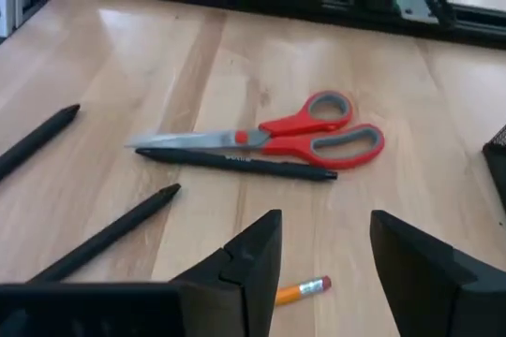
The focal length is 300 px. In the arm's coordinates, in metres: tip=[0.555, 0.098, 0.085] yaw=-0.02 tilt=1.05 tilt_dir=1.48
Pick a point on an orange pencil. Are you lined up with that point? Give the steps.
Orange pencil: pixel (290, 294)
Spot straight below the gripper: (297, 294)
Offset right in the image ≈ -0.004 m
Offset up in the image ≈ 0.000 m
Image right, in the arm's axes = (cos(yaw), sin(yaw)) = (cos(-0.02), sin(-0.02)) = (1.000, -0.020)
Image up, in the arm's axes = (-sin(yaw), cos(yaw)) = (0.020, 1.000)
Move = offset right * image right + offset up * image up = -0.004 * (1.000, -0.020) + 0.000 * (0.020, 1.000) = (-0.004, 0.000) m
Goal = tip + move = (0.555, 0.098) + (-0.004, 0.000) = (0.551, 0.098) m
Length of the move = sqrt((-0.004)^2 + 0.000^2) = 0.004 m
Lined up (within 0.02 m)? 0.004 < 0.02, so yes
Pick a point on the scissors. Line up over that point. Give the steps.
Scissors: pixel (281, 137)
Spot straight below the gripper: (297, 294)
Offset right in the image ≈ -0.014 m
Offset up in the image ≈ 0.116 m
Image right, in the arm's axes = (cos(yaw), sin(yaw)) = (cos(-0.02), sin(-0.02)) = (1.000, -0.020)
Image up, in the arm's axes = (-sin(yaw), cos(yaw)) = (0.020, 1.000)
Move = offset right * image right + offset up * image up = -0.014 * (1.000, -0.020) + 0.116 * (0.020, 1.000) = (-0.012, 0.116) m
Goal = tip + move = (0.555, 0.098) + (-0.012, 0.116) = (0.543, 0.214) m
Length of the move = sqrt((-0.012)^2 + 0.116^2) = 0.117 m
Lined up before the move (within 0.02 m)? 0.117 >= 0.02, so no
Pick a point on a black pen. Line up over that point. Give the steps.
Black pen: pixel (173, 155)
Spot straight below the gripper: (297, 294)
Offset right in the image ≈ -0.090 m
Offset up in the image ≈ 0.088 m
Image right, in the arm's axes = (cos(yaw), sin(yaw)) = (cos(-0.02), sin(-0.02)) = (1.000, -0.020)
Image up, in the arm's axes = (-sin(yaw), cos(yaw)) = (0.020, 1.000)
Move = offset right * image right + offset up * image up = -0.090 * (1.000, -0.020) + 0.088 * (0.020, 1.000) = (-0.088, 0.090) m
Goal = tip + move = (0.555, 0.098) + (-0.088, 0.090) = (0.467, 0.188) m
Length of the move = sqrt((-0.088)^2 + 0.090^2) = 0.126 m
Lined up before the move (within 0.02 m)? 0.126 >= 0.02, so no
